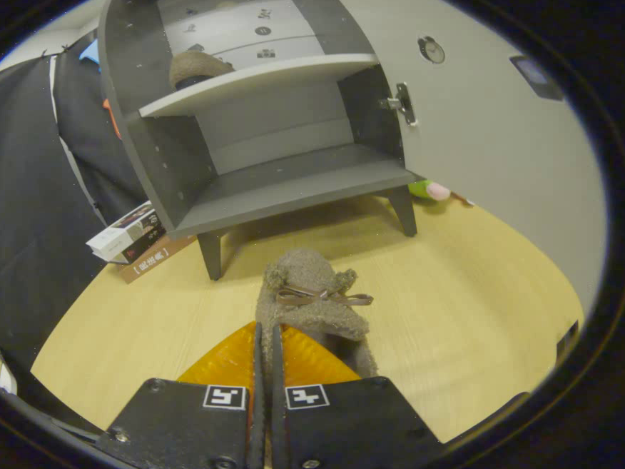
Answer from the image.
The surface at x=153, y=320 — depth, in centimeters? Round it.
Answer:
Roughly 32 centimeters
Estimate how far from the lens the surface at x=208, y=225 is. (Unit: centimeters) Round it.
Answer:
Roughly 30 centimeters
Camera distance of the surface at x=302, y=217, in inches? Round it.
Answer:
Roughly 21 inches
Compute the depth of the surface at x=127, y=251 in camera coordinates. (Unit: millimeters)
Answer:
Roughly 432 millimeters
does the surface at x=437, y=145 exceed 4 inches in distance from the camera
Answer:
Yes
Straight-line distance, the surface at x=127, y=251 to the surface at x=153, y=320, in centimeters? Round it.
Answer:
Roughly 24 centimeters
